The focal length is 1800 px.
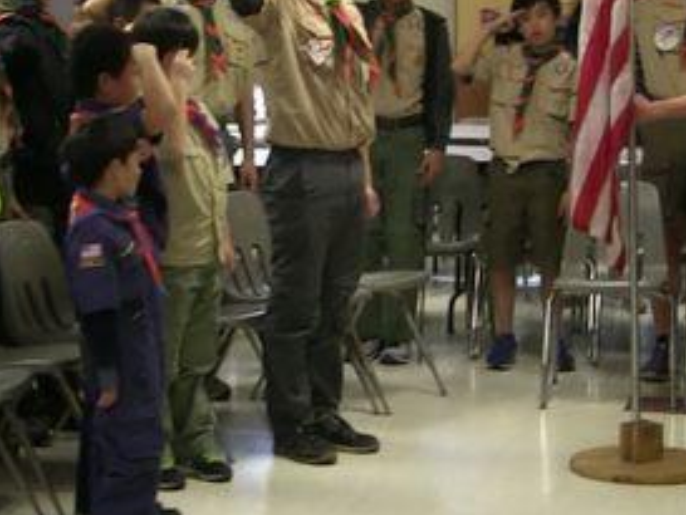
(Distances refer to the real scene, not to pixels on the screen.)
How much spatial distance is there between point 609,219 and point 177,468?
164cm

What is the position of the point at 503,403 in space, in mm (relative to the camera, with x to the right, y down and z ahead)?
(594, 538, 6692)

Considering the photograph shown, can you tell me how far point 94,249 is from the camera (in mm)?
4400

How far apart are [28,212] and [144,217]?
121cm

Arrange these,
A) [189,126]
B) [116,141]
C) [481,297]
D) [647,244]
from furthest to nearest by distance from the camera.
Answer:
[481,297] → [647,244] → [189,126] → [116,141]

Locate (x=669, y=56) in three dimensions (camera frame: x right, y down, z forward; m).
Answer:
(1.33, -0.82, 7.32)

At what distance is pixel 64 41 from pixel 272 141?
2.79ft

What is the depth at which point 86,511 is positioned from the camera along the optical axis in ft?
16.5

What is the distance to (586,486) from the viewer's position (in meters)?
5.48

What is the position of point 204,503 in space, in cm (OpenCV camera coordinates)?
(-40, 72, 527)

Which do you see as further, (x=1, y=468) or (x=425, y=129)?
(x=425, y=129)

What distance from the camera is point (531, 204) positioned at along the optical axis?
7531 millimetres

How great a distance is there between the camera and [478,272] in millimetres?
7990

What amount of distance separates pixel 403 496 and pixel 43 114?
173cm

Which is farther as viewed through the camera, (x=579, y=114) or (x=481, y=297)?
(x=481, y=297)

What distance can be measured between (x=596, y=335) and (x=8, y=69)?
307 cm

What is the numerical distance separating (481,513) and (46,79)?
2.01 meters

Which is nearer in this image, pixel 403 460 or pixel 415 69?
pixel 403 460

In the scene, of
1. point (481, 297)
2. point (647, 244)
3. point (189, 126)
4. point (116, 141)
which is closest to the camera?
point (116, 141)

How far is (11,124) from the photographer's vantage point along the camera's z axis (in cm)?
566

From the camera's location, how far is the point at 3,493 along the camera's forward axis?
535 centimetres

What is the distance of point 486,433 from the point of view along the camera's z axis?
620 centimetres

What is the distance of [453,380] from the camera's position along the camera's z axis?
7109 millimetres
